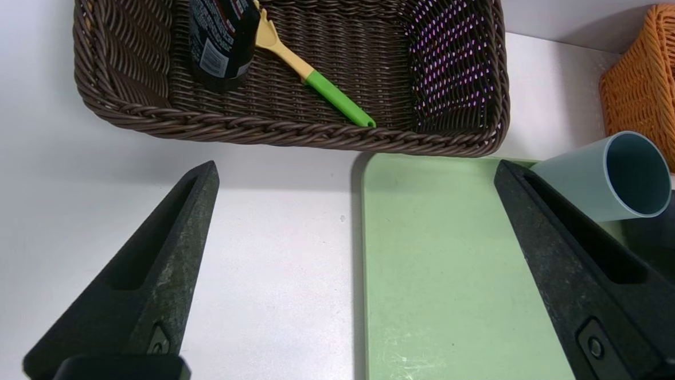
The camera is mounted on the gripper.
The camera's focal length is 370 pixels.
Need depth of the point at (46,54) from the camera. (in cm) 30.1 cm
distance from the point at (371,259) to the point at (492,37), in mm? 212 mm
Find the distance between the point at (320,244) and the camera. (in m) 0.330 m
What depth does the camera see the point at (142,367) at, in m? 0.058 m
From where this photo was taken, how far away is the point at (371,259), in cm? 33.7 cm
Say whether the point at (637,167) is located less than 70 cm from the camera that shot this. yep
